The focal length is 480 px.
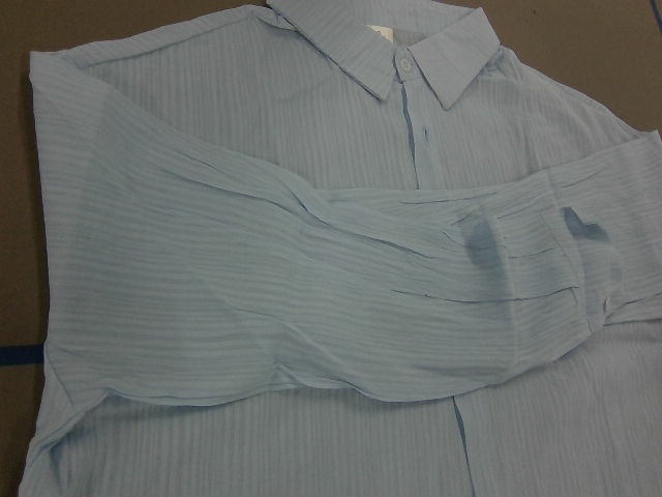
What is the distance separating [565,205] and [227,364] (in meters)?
0.328

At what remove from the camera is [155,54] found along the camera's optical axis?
0.336 meters

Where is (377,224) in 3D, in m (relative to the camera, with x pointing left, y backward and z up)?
(-0.034, -0.355, 0.020)

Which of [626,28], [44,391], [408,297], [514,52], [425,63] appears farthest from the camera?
[626,28]

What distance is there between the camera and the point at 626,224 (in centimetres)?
45.5

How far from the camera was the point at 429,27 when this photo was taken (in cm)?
44.1

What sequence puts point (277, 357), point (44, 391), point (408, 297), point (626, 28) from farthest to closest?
1. point (626, 28)
2. point (408, 297)
3. point (277, 357)
4. point (44, 391)

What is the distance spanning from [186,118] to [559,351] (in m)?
0.327

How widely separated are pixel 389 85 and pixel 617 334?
0.932ft

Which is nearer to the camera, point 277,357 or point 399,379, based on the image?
point 277,357

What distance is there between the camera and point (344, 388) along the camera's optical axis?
309mm

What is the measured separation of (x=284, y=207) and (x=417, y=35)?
0.221 meters

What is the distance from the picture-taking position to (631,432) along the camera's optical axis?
379mm

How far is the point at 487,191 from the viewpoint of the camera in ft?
1.329

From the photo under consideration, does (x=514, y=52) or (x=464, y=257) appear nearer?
(x=464, y=257)

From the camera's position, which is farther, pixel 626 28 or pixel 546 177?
pixel 626 28

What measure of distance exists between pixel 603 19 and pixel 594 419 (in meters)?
0.457

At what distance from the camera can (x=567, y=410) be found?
0.363 metres

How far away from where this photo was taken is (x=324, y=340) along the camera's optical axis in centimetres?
31.2

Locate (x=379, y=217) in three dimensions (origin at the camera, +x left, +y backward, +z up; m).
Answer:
(-0.035, -0.358, 0.025)

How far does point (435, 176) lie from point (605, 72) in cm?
28.6

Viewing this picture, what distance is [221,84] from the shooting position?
0.347m

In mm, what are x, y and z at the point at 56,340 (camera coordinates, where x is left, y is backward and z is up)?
(148, -258, -48)
